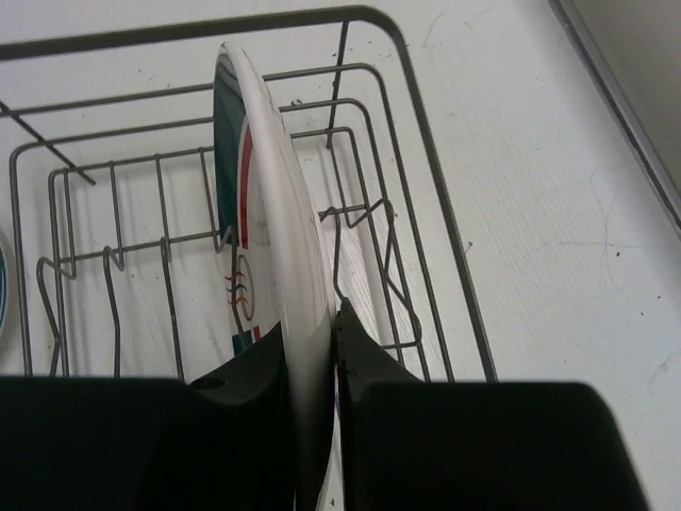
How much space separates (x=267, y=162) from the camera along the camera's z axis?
0.101 meters

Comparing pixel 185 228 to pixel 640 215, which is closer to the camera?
pixel 185 228

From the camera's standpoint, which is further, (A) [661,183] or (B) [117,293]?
(A) [661,183]

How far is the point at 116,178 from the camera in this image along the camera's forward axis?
303 mm

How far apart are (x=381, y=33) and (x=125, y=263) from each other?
10.71 inches

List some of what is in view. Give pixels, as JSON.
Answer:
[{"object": "plate", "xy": [267, 213]}]

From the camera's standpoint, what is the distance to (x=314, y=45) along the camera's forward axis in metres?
0.337

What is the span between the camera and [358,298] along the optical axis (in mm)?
302

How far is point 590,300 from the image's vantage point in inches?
12.57

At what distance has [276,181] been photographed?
9.9 centimetres

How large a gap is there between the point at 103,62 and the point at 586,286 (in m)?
0.413

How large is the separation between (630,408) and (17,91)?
20.27 inches

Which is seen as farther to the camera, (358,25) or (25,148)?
(358,25)

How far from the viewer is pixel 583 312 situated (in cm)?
31.7

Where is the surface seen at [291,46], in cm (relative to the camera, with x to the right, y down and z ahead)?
(-4.0, -17.4, 33.5)

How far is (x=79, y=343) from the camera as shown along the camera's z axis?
0.918 feet

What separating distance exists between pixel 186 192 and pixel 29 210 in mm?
110

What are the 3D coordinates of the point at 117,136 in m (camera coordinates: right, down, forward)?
(-0.167, -0.093, 0.309)
